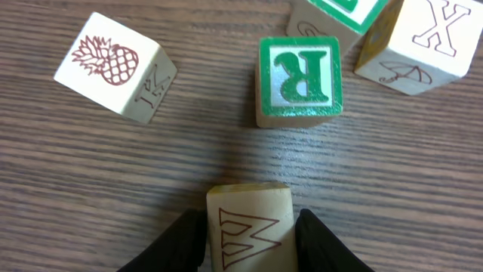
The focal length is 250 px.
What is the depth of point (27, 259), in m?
0.115
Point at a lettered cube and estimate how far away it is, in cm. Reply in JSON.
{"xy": [299, 80], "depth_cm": 8.8}
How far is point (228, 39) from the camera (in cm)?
12.5
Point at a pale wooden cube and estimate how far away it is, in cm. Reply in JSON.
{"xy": [118, 69], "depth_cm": 9.0}
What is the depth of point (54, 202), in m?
0.118
